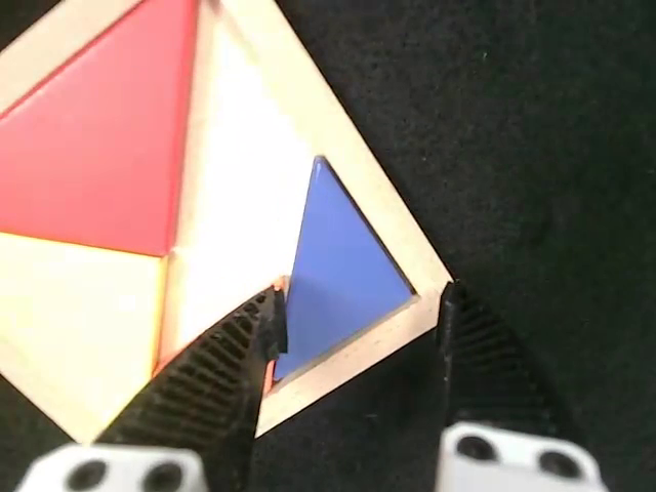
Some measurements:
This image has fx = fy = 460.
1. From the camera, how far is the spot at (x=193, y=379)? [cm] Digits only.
9.4
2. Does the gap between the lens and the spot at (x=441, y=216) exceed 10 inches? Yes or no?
No
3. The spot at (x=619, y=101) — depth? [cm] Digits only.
13.3
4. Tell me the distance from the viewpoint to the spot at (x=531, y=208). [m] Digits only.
0.140
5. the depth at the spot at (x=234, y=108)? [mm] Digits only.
122
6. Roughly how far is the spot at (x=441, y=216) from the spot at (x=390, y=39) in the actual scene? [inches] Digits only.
2.0
